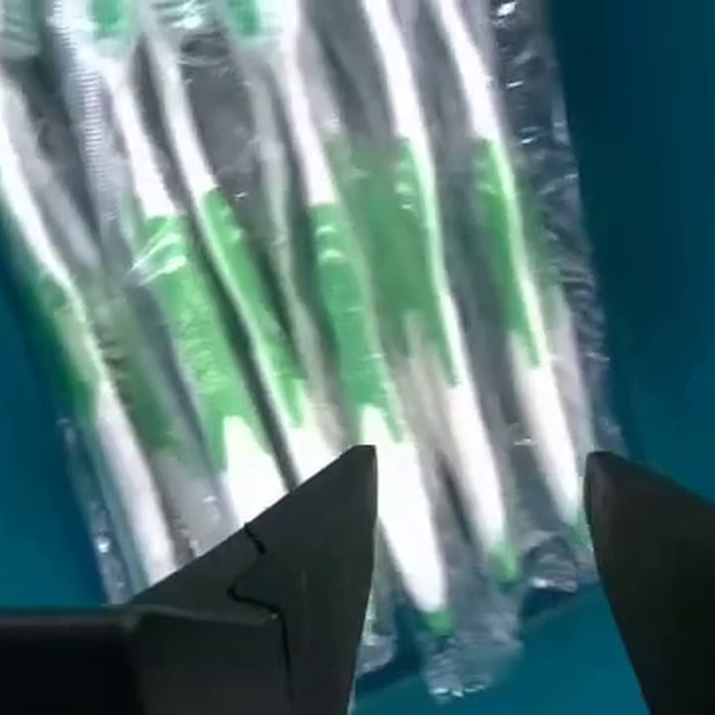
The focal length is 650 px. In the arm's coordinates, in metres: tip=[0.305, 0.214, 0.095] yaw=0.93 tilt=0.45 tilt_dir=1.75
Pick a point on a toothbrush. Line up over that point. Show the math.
Toothbrush: at (368, 390)
Spot straight below the gripper: (399, 435)
Offset right in the picture ≈ -0.009 m
Offset up in the picture ≈ 0.012 m
Picture right, in the arm's axes = (cos(yaw), sin(yaw)) = (cos(0.93), sin(0.93)) = (0.598, 0.802)
Picture up, in the arm's axes = (-sin(yaw), cos(yaw)) = (-0.802, 0.598)
Move = offset right × picture right + offset up × picture up = -0.009 × (0.598, 0.802) + 0.012 × (-0.802, 0.598) = (-0.015, 0.000) m
Target = tip + move = (0.305, 0.214) + (-0.015, 0.000) = (0.290, 0.214) m
Distance to move = √((-0.015)² + 0.000²) = 0.015 m
Lined up before the move (within 0.02 m)? 0.015 < 0.02, so yes
